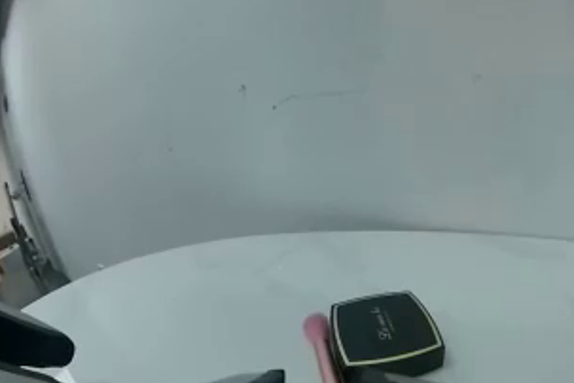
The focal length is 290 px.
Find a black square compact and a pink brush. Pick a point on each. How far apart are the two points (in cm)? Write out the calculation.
Black square compact: pixel (383, 332), depth ≈ 17.0 cm
Pink brush: pixel (332, 380), depth ≈ 15.7 cm
Offset across the image ≈ 4.0 cm
Depth offset = 17.0 - 15.7 = 1.3 cm
Straight-line distance = √(offset across the image² + depth offset²) = √(4.0² + 1.3²) = 4.2 cm
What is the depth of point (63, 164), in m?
1.01
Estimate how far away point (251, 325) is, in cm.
22.7
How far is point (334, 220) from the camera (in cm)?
40.0
